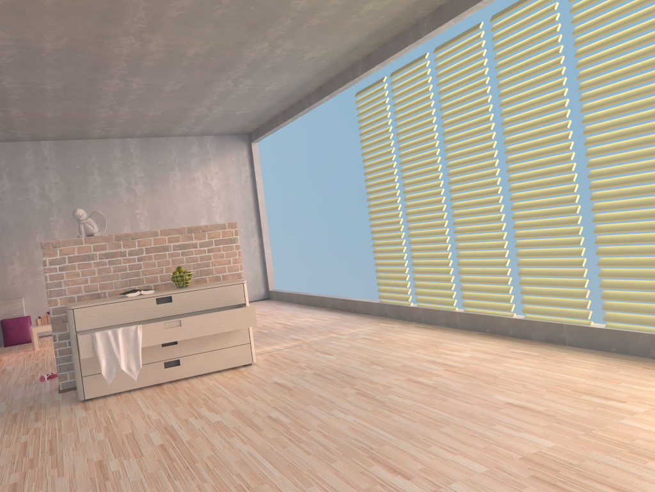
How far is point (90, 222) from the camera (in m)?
4.075
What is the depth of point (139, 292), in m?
3.893
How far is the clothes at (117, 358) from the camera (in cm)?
350.4
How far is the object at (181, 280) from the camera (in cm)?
411.0
